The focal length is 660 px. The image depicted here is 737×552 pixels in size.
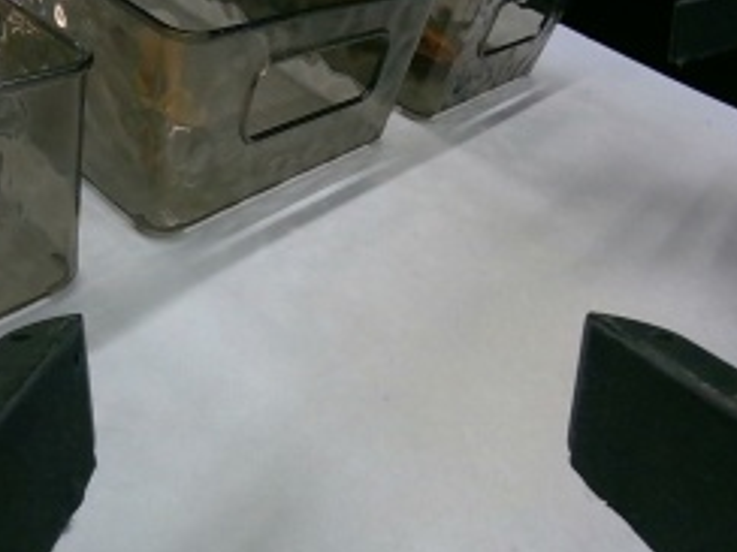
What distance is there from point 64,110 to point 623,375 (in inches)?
5.42

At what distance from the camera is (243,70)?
20.7 centimetres

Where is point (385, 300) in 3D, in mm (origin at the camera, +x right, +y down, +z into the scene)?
(5, 9, 244)

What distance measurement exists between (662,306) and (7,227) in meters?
0.261

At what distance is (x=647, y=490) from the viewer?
3.47 inches

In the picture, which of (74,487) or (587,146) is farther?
(587,146)

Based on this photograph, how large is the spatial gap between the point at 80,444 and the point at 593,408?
0.240ft

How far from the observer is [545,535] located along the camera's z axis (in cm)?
18.9

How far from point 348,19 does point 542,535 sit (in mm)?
183

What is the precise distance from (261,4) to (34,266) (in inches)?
8.83

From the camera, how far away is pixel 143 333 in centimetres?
19.5

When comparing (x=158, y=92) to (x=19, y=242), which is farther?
(x=158, y=92)

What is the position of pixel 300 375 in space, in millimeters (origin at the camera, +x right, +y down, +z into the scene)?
(-22, 31, 203)

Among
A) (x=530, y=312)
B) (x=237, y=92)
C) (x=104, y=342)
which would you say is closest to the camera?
(x=104, y=342)

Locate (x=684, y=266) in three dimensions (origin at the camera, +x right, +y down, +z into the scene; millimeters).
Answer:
(148, -4, 333)

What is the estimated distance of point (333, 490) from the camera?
17.7cm

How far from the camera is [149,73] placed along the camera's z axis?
0.192 m

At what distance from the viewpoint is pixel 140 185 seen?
0.218 m

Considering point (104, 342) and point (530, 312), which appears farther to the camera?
point (530, 312)

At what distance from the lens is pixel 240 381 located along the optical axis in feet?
0.636

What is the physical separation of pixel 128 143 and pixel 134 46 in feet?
0.112

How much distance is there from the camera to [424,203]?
30.2 centimetres

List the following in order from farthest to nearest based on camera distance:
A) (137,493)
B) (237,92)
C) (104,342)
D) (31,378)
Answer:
(237,92)
(104,342)
(137,493)
(31,378)
